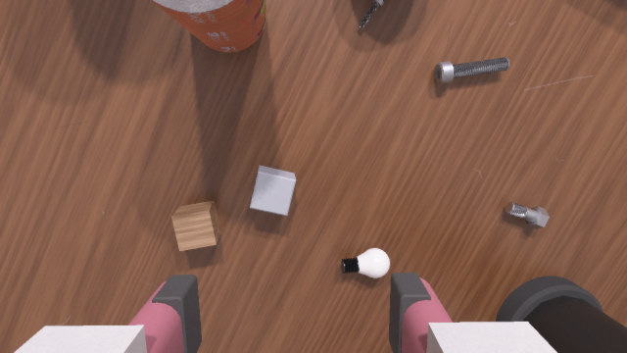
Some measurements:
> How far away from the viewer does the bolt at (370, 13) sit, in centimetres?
I'd estimate 27 centimetres.
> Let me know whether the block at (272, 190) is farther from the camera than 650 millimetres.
No.
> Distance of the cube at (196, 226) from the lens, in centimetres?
The depth is 27 centimetres.
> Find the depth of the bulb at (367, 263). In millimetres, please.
About 292 millimetres.
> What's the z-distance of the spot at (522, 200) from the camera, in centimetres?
About 32 centimetres from the camera.
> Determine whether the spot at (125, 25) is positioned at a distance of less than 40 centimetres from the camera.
Yes.
